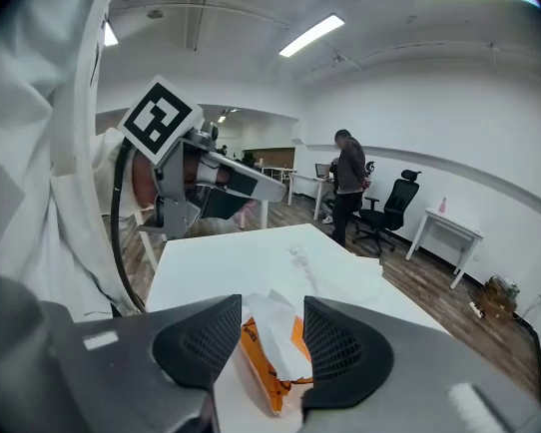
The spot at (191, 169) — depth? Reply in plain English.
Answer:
The depth of the spot at (191, 169) is 13.3 centimeters.
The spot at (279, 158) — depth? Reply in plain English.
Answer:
The depth of the spot at (279, 158) is 443.4 centimeters.
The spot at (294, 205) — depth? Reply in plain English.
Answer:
The depth of the spot at (294, 205) is 323.1 centimeters.
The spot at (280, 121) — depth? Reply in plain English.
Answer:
The depth of the spot at (280, 121) is 400.9 centimeters.
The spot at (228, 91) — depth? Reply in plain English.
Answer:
The depth of the spot at (228, 91) is 233.0 centimeters.
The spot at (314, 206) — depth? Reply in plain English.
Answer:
The depth of the spot at (314, 206) is 324.7 centimeters.
